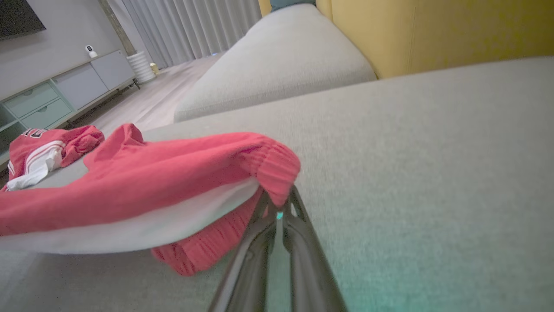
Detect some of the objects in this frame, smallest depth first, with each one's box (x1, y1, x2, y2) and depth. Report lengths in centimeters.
1. grey sofa: [0, 57, 554, 312], 14.4 cm
2. yellow sofa backrest: [317, 0, 554, 78], 41.5 cm
3. grey sofa: [174, 4, 376, 122], 61.7 cm
4. tv cabinet: [0, 50, 136, 170], 173.9 cm
5. white ribbed pot: [127, 51, 156, 84], 281.9 cm
6. grey curtain: [123, 0, 261, 68], 323.2 cm

